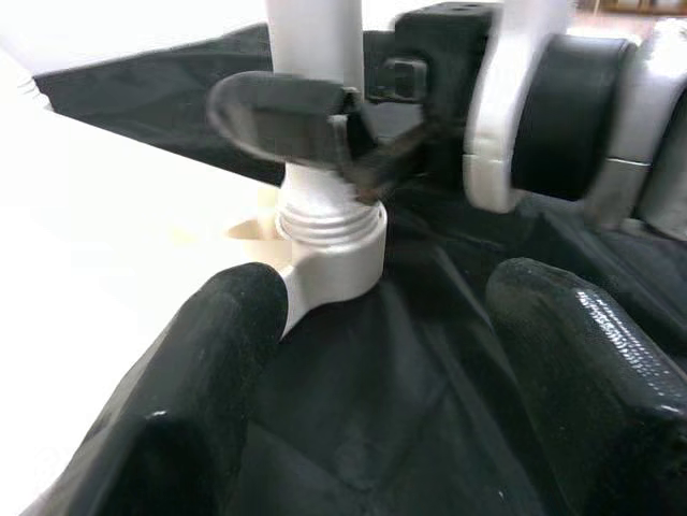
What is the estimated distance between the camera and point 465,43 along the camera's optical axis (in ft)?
0.361

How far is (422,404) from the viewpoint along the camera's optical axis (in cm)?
15.6

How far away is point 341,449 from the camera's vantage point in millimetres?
146

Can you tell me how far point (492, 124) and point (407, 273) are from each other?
11.0cm

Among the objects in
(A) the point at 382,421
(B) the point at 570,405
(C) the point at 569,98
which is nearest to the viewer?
(B) the point at 570,405

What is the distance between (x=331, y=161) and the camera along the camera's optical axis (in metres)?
0.121

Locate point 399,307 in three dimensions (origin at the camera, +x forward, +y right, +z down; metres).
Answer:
(0.194, 0.023, 0.022)

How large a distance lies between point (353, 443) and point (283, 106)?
4.32 inches

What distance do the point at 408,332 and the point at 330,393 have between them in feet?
0.139

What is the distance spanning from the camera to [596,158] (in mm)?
106

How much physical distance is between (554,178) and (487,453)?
0.291ft

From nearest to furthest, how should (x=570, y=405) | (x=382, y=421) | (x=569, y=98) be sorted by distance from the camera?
(x=570, y=405) < (x=569, y=98) < (x=382, y=421)

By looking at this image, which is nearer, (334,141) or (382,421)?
(334,141)

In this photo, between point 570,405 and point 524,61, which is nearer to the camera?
point 570,405

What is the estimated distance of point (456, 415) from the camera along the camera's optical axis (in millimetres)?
151

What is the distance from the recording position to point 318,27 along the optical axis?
5.13 inches

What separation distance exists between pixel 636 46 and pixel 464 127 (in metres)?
0.043

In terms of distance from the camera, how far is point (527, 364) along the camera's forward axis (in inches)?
3.16

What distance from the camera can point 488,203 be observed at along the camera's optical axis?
4.83 inches

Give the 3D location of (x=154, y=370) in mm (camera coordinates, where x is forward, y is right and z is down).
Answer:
(59, -27, 15)

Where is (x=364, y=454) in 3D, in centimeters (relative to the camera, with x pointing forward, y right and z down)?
(14.4, 0.5, 6.5)

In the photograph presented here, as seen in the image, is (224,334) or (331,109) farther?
(331,109)

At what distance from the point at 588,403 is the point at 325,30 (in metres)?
0.121
